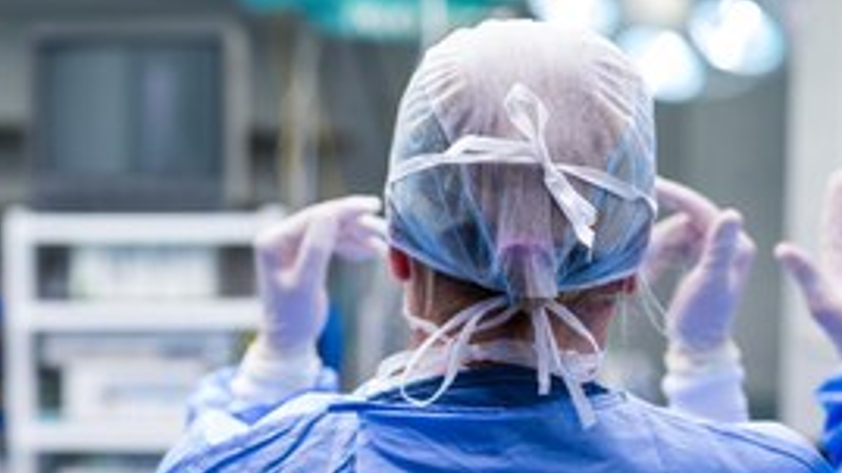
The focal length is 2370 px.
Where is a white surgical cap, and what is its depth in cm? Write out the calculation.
Location: (524, 161)
Edge pixels: (492, 23), (555, 296)
Size in the image = √((555 - 492)² + (296 - 23)²) = 280 px
Real size ≈ 18.9 cm
Depth = focal length × real size / size in the image = 2370 × 18.9 / 280 = 160.0 cm
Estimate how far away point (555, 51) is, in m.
1.613
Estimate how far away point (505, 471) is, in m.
1.577
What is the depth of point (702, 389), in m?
1.957
